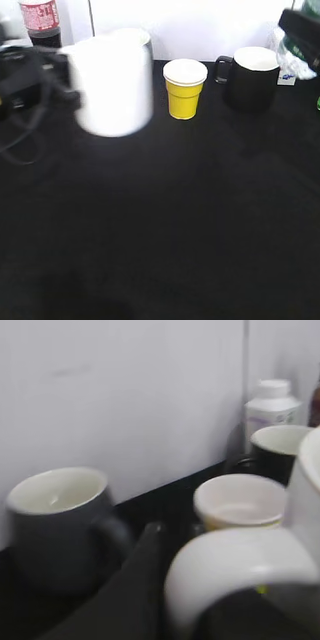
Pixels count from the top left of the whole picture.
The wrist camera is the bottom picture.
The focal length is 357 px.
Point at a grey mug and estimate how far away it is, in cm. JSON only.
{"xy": [59, 520], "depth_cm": 27.3}
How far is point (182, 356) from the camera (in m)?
0.443
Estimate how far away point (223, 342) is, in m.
0.480
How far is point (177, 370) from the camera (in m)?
0.444
